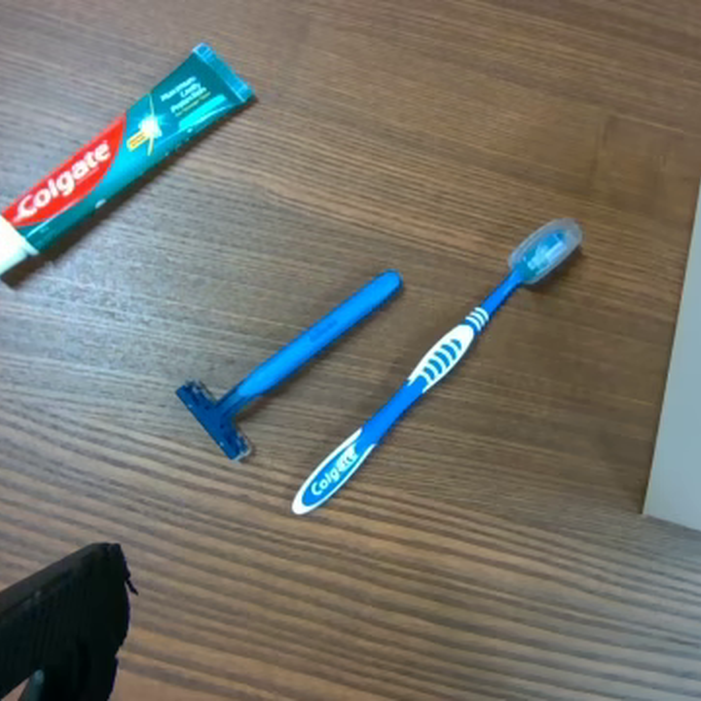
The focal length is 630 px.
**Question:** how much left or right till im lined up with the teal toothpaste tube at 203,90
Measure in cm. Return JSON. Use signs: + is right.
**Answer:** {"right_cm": -10.9}

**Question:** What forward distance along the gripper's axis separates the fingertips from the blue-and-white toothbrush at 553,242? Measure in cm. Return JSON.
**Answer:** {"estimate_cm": 22.5}

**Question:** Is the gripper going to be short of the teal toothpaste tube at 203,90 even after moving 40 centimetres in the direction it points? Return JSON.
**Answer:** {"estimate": false}

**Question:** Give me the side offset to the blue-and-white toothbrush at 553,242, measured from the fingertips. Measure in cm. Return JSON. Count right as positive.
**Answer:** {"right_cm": 5.7}

